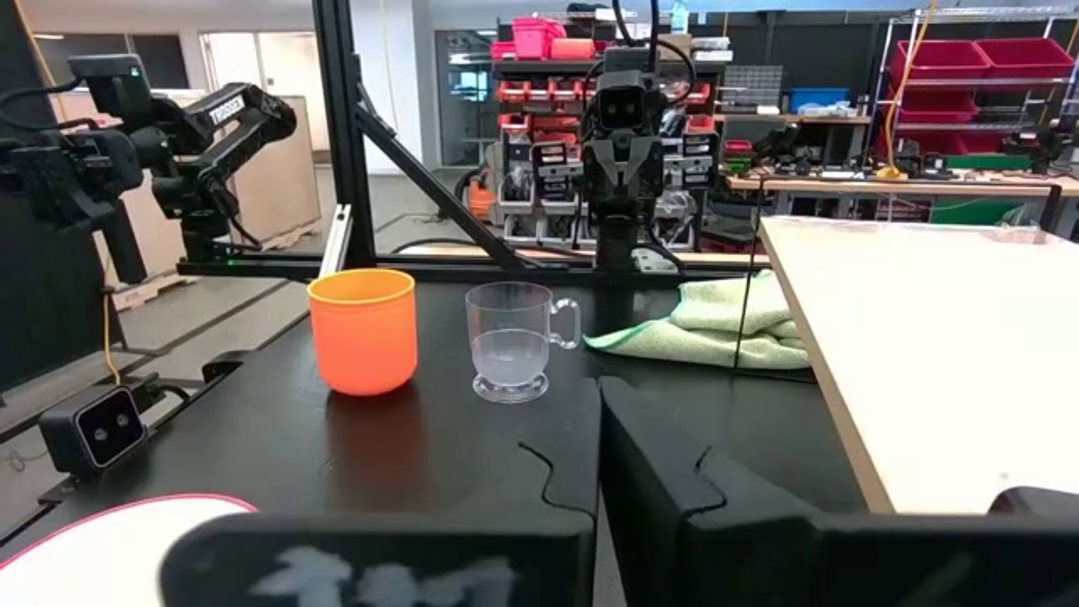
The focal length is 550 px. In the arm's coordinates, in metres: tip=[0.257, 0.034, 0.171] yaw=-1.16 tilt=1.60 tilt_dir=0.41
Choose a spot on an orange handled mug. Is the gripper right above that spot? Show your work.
Orange handled mug: at (368, 354)
Where the gripper would land: below the picture
Gap right in the picture ≈ -0.153 m
Gap up in the picture ≈ 0.307 m
Picture right, in the arm's axes = (cos(yaw), sin(yaw)) = (cos(-1.16), sin(-1.16)) = (0.399, -0.917)
Picture up, in the arm's axes = (-sin(yaw), cos(yaw)) = (0.917, 0.399)
Move = gap right × picture right + gap up × picture up = -0.153 × (0.399, -0.917) + 0.307 × (0.917, 0.399) = (0.220, 0.263) m
Target = tip + move = (0.257, 0.034) + (0.220, 0.263) = (0.477, 0.297) m
Distance to move = √(0.220² + 0.263²) = 0.343 m
Lined up (within 0.02 m)? 0.343 ≥ 0.02, so no
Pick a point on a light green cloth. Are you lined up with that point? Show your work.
Light green cloth: at (695, 336)
Where the gripper would land: below the picture
Gap right in the picture ≈ 0.137 m
Gap up in the picture ≈ 0.395 m
Picture right, in the arm's axes = (cos(yaw), sin(yaw)) = (cos(-1.16), sin(-1.16)) = (0.399, -0.917)
Picture up, in the arm's axes = (-sin(yaw), cos(yaw)) = (0.917, 0.399)
Move = gap right × picture right + gap up × picture up = 0.137 × (0.399, -0.917) + 0.395 × (0.917, 0.399) = (0.417, 0.032) m
Target = tip + move = (0.257, 0.034) + (0.417, 0.032) = (0.674, 0.066) m
Distance to move = √(0.417² + 0.032²) = 0.418 m
Lined up (within 0.02 m)? 0.418 ≥ 0.02, so no
